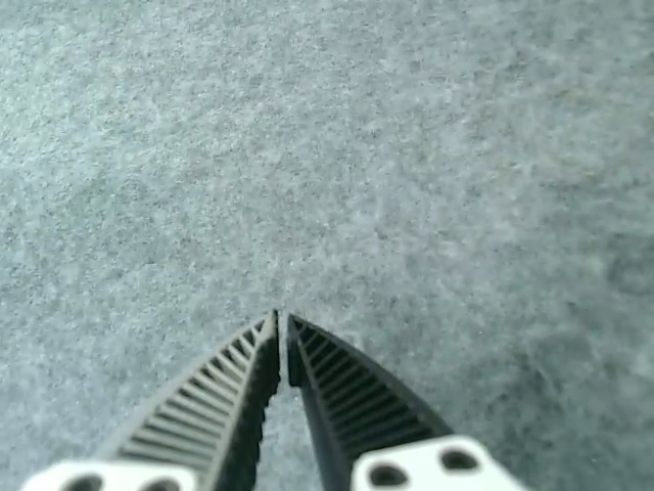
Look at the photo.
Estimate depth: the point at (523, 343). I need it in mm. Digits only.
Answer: 144
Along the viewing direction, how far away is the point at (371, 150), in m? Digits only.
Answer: 0.18
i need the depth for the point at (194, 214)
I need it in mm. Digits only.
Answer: 192
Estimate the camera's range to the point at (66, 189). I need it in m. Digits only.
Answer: 0.21
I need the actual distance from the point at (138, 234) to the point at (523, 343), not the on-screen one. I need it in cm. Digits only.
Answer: 15
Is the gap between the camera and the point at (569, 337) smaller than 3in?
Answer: No.
